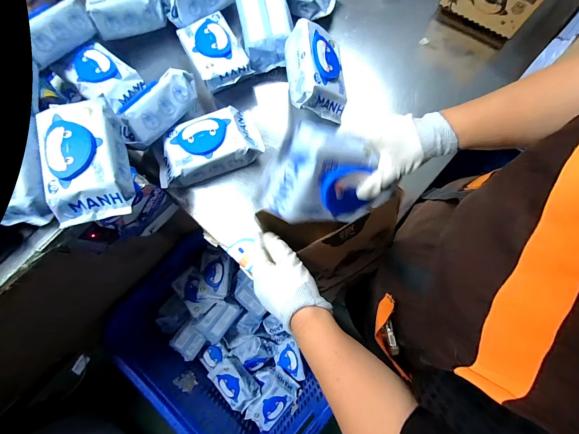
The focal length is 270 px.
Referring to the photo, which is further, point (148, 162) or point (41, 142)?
point (148, 162)

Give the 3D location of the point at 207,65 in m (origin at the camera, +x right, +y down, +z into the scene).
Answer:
(-0.174, -0.322, 0.580)

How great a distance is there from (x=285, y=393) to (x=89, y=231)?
87.3cm

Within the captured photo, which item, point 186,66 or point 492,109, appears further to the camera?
point 186,66

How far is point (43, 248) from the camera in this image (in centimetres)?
47.7

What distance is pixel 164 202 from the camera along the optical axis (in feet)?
1.921

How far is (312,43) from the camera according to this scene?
0.535 meters

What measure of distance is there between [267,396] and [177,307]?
0.476m

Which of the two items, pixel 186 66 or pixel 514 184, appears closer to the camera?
pixel 514 184

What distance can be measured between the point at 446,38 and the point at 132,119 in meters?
0.788

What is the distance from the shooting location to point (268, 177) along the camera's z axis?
34.3 cm

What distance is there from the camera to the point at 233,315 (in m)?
1.011

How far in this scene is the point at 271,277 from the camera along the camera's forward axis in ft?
1.144

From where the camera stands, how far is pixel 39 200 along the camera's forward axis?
1.417ft

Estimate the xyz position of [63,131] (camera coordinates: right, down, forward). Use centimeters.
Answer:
(-35.6, -13.4, 42.9)

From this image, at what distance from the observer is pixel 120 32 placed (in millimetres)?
625

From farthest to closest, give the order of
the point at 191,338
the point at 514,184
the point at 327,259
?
the point at 191,338, the point at 327,259, the point at 514,184

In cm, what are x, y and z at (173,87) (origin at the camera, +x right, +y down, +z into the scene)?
(-23.1, -25.7, 53.9)

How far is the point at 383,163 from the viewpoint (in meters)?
0.342

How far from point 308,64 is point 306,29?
0.248 ft

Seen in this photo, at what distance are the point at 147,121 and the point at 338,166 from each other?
0.392m

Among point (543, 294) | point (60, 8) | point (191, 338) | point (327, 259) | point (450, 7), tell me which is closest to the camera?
point (543, 294)
